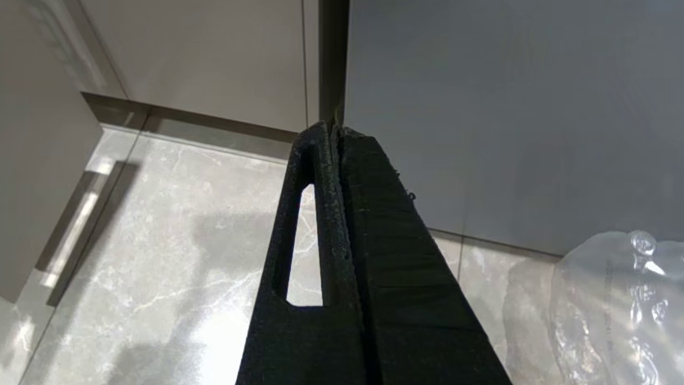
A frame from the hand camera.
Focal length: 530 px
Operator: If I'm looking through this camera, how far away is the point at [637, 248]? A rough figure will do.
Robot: Roughly 70 cm from the viewpoint.
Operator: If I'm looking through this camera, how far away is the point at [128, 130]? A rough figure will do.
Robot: Roughly 90 cm from the viewpoint.
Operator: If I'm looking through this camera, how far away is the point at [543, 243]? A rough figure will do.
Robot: Roughly 76 cm from the viewpoint.
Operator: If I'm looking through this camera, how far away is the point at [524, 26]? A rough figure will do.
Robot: Roughly 45 cm from the viewpoint.
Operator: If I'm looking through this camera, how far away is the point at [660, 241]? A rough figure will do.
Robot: Roughly 68 cm from the viewpoint.
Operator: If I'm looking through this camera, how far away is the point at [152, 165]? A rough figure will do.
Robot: Roughly 87 cm from the viewpoint.
